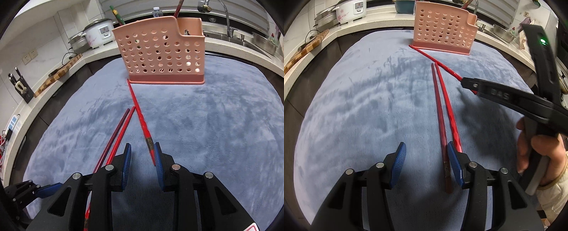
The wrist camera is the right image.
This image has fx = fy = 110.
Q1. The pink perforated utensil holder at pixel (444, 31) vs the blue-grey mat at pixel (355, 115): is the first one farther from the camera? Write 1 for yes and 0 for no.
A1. 1

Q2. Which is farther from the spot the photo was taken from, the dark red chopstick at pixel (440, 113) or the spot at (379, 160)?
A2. My answer is the dark red chopstick at pixel (440, 113).

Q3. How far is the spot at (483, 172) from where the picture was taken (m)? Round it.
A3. Maybe 0.06 metres.

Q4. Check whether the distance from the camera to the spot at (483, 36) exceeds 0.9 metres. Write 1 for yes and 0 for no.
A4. 0

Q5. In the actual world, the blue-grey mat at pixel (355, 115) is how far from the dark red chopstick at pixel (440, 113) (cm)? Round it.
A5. 12 centimetres or so.

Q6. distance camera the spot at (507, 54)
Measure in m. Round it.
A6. Estimated at 0.50 metres.

